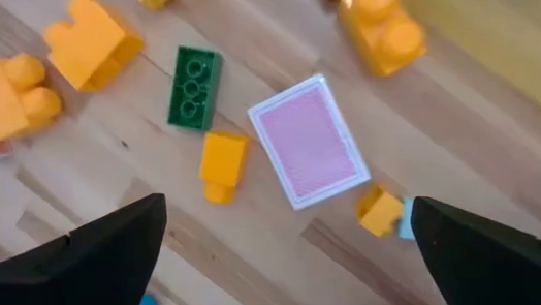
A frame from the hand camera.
Which is nearer in depth, the point at [170, 265] or the point at [538, 170]?
1) the point at [538, 170]
2) the point at [170, 265]
Answer: 1)
How much distance separates the camera from the point at [380, 53]?
1) 6 cm
2) 23 cm
3) 3 cm
4) 12 cm
Answer: 2)
What distance separates the point at [215, 178] from the camera?
1) 27 cm
2) 89 cm
3) 49 cm
4) 15 cm
Answer: 1)
Measure how far the point at [380, 53] and the pink tile at pixel [310, 140] are from each other.
1) 2 cm
2) 4 cm
3) 8 cm
Answer: 3)
Roughly how far is the point at [215, 178] from the point at [210, 183] in the actual scene (cm)?
Answer: 1 cm
How far into the scene is the point at [194, 123], counting from the camera?
1) 7 cm
2) 28 cm
3) 14 cm
Answer: 2)
What's the 3D distance the point at [386, 134] to the point at [538, 170]?
1) 4 cm
2) 2 cm
3) 12 cm
4) 7 cm
Answer: 3)
